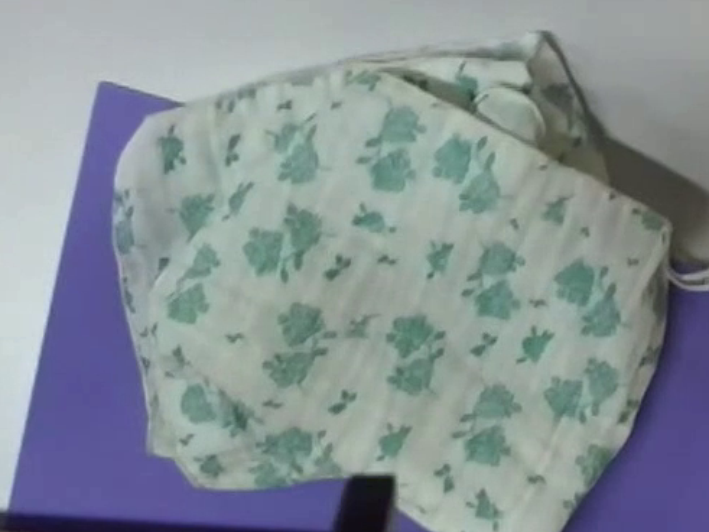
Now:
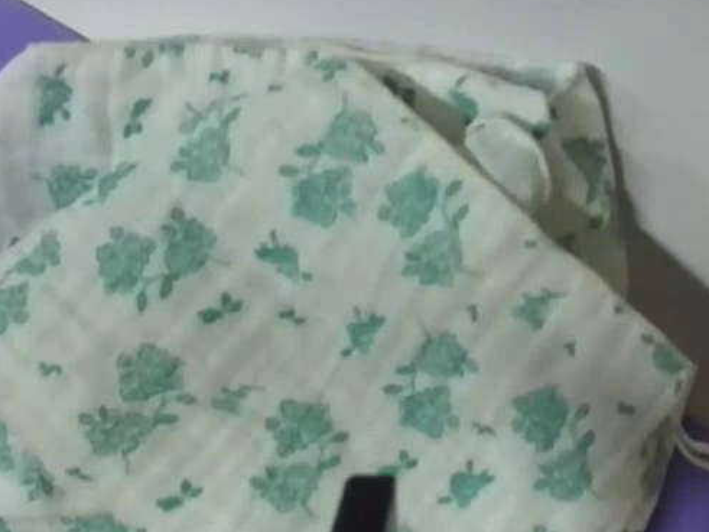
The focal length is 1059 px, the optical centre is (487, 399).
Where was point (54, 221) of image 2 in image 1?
[203, 237]
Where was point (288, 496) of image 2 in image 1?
[415, 384]
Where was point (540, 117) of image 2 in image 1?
[525, 79]
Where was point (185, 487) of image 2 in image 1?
[344, 395]
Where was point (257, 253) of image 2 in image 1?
[353, 222]
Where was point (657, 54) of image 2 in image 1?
[589, 10]
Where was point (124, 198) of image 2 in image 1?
[252, 208]
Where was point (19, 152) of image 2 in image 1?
[155, 196]
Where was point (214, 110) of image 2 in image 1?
[295, 131]
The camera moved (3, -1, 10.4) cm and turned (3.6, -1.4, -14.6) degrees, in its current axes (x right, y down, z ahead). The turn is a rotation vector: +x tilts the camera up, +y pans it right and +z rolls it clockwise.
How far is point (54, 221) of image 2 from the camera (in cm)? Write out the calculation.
In image 1: (203, 237)
Lens distortion: small
With the camera's turn undone = (203, 237) rotated by (-3.6, 1.4, 14.6) degrees = (274, 243)
Shift in x = 274 - 54 = 220 px
Pixels from centre = 274 - 487 = -213 px
Depth = (focal length * move right - pixels from centre * move ahead) / shift = (1059 * 3 - (-213) * 10.4) / 220 = (3177 - (-2215.2)) / 220 = 5392.2 / 220 = 24.5 cm
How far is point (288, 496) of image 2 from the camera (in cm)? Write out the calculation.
In image 1: (415, 384)
Lens distortion: small
With the camera's turn undone = (415, 384) rotated by (-3.6, 1.4, 14.6) degrees = (438, 435)
Shift in x = 438 - 288 = 150 px
Pixels from centre = 438 - 487 = -49 px
Depth = (focal length * move right - pixels from centre * move ahead) / shift = (1059 * 3 - (-49) * 10.4) / 150 = (3177 - (-509.6)) / 150 = 3686.6 / 150 = 24.6 cm
